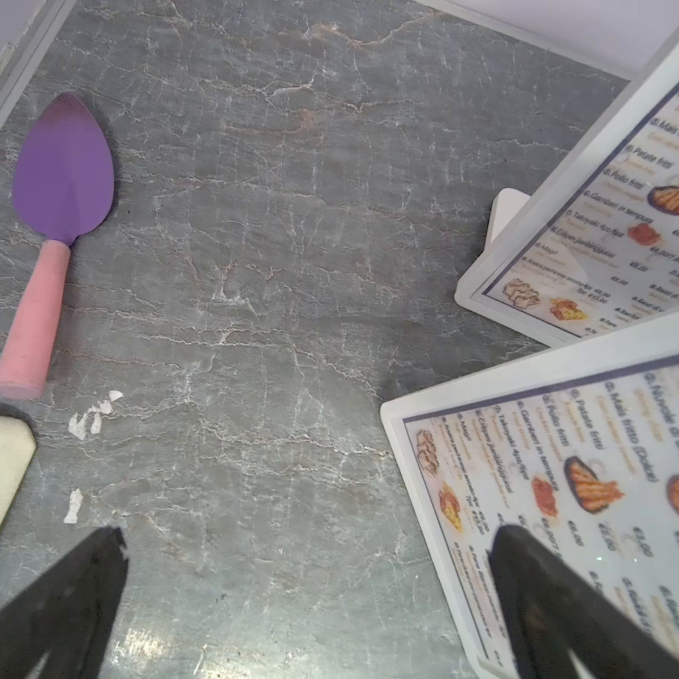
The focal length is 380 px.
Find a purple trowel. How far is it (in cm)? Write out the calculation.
Pixel: (62, 187)
Edges: (42, 390), (72, 94)
Size in pixels = √((72 - 42)² + (390 - 94)²) = 298 px
Real size ≈ 21.4 cm
Distance = focal length × real size / size in pixels = 380 × 21.4 / 298 = 27.3 cm
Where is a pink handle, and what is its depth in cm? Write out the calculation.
Pixel: (28, 347)
Edges: (13, 399), (65, 245)
Size in pixels = √((65 - 13)² + (399 - 245)²) = 163 px
Real size ≈ 10.4 cm
Distance = focal length × real size / size in pixels = 380 × 10.4 / 163 = 24.2 cm
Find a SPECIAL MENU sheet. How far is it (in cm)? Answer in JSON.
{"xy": [665, 468], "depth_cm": 12.9}
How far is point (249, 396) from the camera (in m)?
0.27
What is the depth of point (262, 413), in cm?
26.6
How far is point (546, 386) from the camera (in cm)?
16.1
